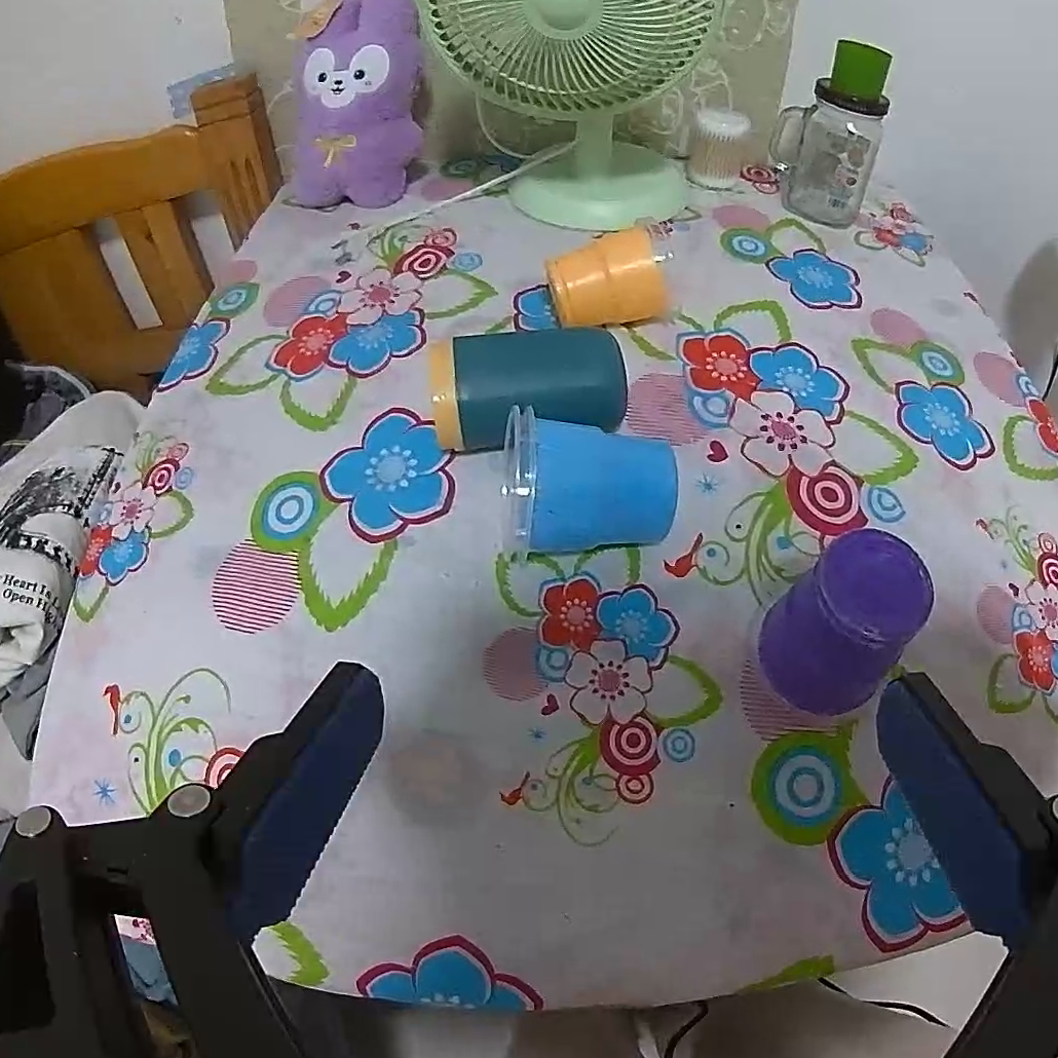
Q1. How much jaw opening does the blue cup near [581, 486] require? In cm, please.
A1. Best guess: 6 cm.

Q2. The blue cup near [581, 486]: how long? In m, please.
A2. That's around 0.08 m.

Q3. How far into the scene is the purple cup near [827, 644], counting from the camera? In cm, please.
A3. I'd estimate 25 cm.

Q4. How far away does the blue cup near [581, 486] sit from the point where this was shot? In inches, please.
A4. The camera is 11 in from the blue cup near [581, 486].

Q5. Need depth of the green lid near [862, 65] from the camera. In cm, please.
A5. Depth: 44 cm.

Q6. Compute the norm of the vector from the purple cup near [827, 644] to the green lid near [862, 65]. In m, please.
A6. Close to 0.50 m.

